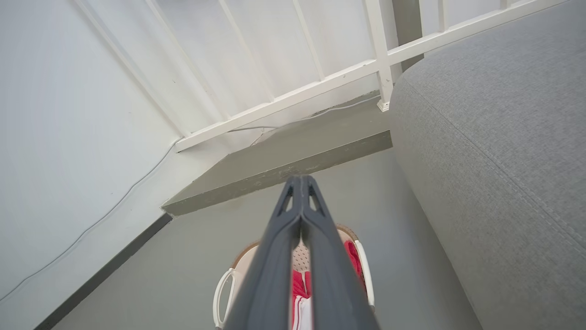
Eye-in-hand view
Operator: Work out how far the point at (137, 180) is from the camera's viewpoint.
Robot: 0.860 meters.
Operator: how far away is the point at (381, 282) from the camera in this shot
Robot: 0.454 meters.
Operator: How far does the camera sit from the point at (218, 226)?
Robot: 0.814 meters.
Operator: i need the depth for the point at (444, 85)
Robot: 0.328 meters.
Operator: The point at (491, 266) closer than 0.4 meters to the lens?
Robot: Yes.
